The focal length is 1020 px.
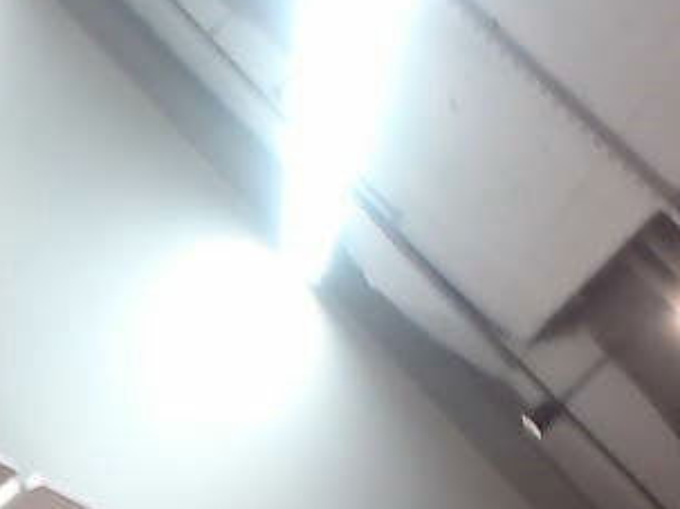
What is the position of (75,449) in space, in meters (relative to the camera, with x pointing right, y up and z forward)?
(-1.273, -0.941, 4.785)

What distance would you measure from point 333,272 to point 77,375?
1459 millimetres

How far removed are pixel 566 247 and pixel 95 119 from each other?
9.374 feet

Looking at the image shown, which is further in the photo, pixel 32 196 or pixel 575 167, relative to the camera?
pixel 32 196

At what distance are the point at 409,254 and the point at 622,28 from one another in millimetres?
2065

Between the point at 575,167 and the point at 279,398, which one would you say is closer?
the point at 575,167

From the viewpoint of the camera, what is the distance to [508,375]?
4.89 m

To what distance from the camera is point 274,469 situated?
5.00m

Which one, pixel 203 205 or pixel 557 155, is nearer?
pixel 557 155

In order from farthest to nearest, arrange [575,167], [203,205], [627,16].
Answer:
[203,205]
[575,167]
[627,16]

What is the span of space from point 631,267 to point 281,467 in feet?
6.56

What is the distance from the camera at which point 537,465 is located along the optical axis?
532.8cm

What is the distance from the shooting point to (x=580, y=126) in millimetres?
2938

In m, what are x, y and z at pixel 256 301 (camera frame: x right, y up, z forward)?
(-0.432, -0.245, 5.277)

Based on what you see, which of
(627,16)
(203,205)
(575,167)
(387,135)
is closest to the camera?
(627,16)

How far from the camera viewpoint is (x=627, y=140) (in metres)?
2.87

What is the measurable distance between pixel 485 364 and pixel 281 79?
67.86 inches

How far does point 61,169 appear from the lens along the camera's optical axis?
5.26m

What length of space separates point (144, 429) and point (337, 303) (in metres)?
1.22

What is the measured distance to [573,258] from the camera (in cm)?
359.2

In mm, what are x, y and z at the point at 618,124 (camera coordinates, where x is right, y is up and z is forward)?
(745, 349, 2852)

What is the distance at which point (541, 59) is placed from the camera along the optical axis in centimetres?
288.0

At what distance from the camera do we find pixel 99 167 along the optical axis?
5321 millimetres
